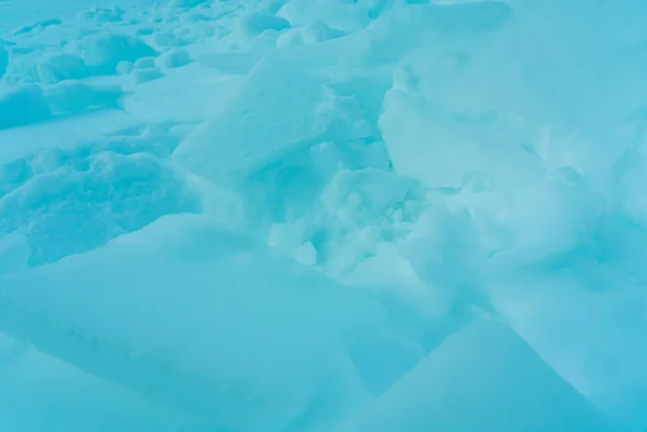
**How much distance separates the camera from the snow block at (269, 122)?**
1.96 meters

